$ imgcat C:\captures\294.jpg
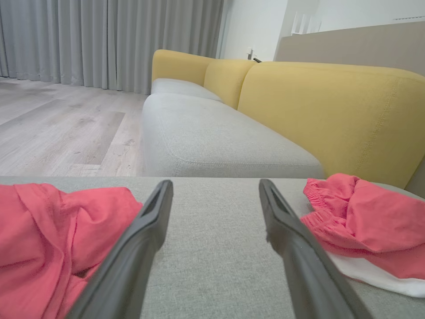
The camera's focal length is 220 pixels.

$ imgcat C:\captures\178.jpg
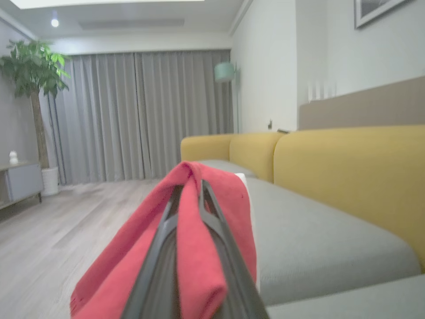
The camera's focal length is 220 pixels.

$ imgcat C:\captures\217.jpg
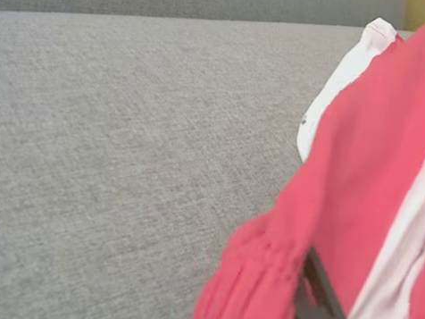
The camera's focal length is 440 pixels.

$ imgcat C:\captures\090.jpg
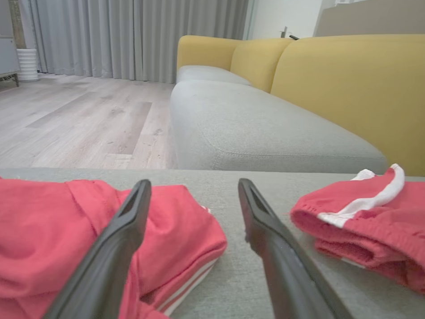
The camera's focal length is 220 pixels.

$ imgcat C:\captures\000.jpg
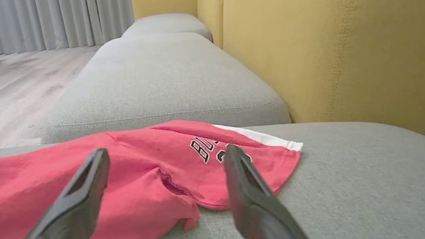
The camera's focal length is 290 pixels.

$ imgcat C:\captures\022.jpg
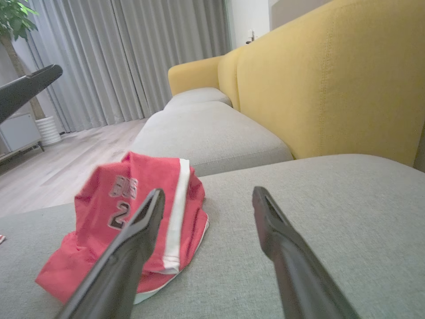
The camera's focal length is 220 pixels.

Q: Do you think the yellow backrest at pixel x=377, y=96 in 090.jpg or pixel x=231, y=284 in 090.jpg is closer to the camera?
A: Pixel x=231, y=284 in 090.jpg is nearer the lens.
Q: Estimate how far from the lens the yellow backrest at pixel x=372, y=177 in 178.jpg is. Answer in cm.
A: Around 85.4 cm.
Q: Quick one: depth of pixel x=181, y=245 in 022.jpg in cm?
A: It's about 23.3 cm away.
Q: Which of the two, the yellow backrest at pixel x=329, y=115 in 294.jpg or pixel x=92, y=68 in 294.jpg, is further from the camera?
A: Pixel x=92, y=68 in 294.jpg is the farther one.
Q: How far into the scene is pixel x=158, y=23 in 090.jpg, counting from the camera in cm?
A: Depth: 302.3 cm.
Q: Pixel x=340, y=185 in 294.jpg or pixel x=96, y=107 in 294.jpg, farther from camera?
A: Pixel x=96, y=107 in 294.jpg is the farther one.
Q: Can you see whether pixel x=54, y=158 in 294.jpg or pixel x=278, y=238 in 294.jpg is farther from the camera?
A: The more distant is pixel x=54, y=158 in 294.jpg.
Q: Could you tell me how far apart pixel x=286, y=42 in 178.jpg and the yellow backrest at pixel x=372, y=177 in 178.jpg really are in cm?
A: Just about 155.7 cm.
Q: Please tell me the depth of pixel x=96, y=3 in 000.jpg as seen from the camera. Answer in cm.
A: The depth is 326.3 cm.
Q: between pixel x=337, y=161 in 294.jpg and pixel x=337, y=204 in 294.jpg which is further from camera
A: The farther one is pixel x=337, y=161 in 294.jpg.
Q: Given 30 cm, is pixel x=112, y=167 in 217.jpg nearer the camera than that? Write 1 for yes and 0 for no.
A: 1
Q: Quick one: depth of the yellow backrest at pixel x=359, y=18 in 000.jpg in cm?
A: 52.5 cm from the camera.
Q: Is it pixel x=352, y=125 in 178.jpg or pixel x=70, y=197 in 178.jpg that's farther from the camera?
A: It would be pixel x=70, y=197 in 178.jpg.
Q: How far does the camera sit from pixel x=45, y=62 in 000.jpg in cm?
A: It's roughly 264.4 cm from the lens.
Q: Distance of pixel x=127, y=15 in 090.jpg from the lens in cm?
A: Roughly 290.4 cm from the viewpoint.
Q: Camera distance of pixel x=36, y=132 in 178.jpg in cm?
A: That's 252.2 cm.
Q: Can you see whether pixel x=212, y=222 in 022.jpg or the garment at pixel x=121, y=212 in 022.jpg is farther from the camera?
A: Pixel x=212, y=222 in 022.jpg, I'd say.
